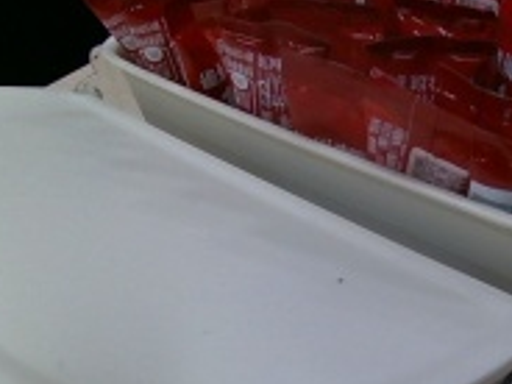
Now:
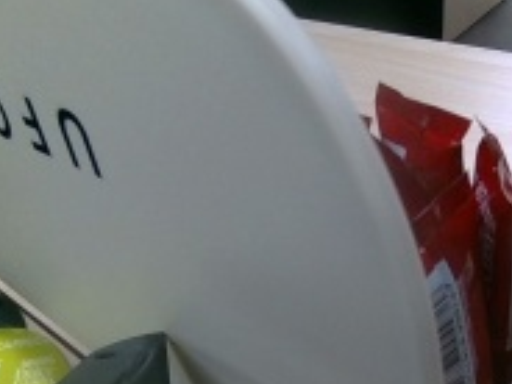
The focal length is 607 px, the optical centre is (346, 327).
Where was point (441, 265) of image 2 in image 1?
out of view
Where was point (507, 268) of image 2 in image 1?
out of view
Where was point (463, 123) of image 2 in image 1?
out of view
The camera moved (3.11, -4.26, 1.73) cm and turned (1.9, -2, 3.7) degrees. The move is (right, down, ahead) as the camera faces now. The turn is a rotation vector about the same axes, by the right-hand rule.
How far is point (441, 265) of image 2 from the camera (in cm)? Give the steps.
Match in image 1: out of view, so can't triangulate
Estimated depth ≈ 10.1 cm
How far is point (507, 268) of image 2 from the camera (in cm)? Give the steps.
Match in image 1: out of view, so can't triangulate
Estimated depth ≈ 11.1 cm
